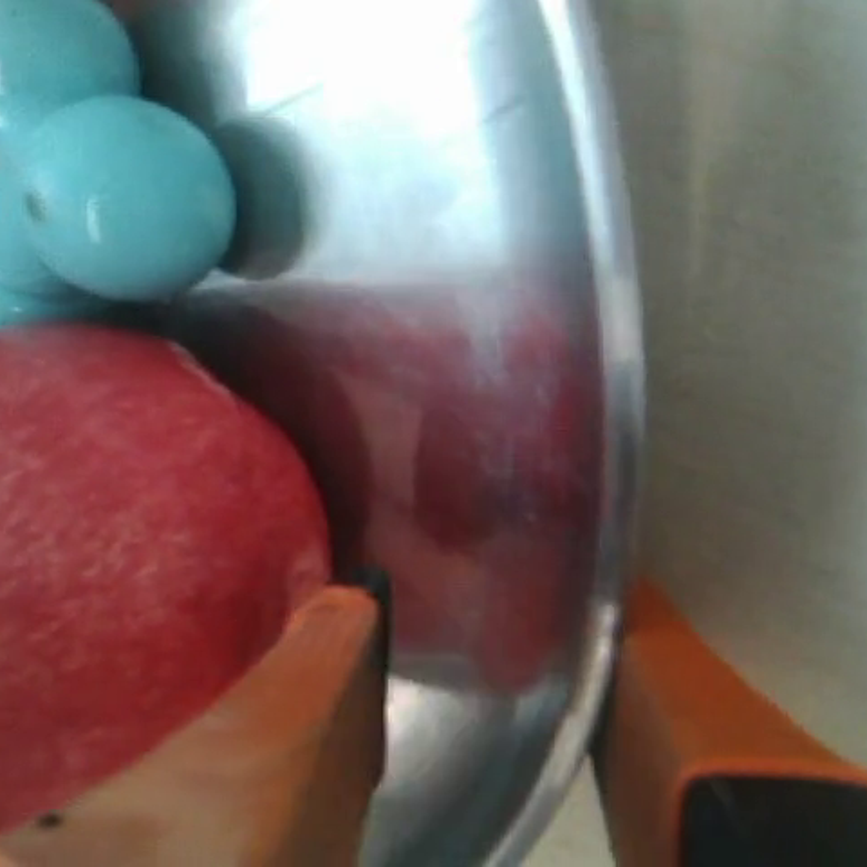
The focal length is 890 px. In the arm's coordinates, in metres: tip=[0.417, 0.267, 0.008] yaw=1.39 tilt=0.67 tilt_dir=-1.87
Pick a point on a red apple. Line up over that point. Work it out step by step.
Red apple: at (83, 544)
Where the gripper would land: (490, 631)
Offset right in the image ≈ -0.031 m
Offset up in the image ≈ 0.017 m
Image right, in the arm's axes = (cos(yaw), sin(yaw)) = (cos(1.39), sin(1.39)) = (0.180, 0.984)
Image up, in the arm's axes = (-sin(yaw), cos(yaw)) = (-0.984, 0.180)
Move = offset right · image right + offset up · image up = -0.031 · (0.180, 0.984) + 0.017 · (-0.984, 0.180) = (-0.022, -0.027) m
Goal = tip + move = (0.417, 0.267) + (-0.022, -0.027) = (0.395, 0.240) m
Distance to move = √((-0.022)² + (-0.027)²) = 0.035 m
Lined up before the move (within 0.02 m)? 0.035 ≥ 0.02, so no
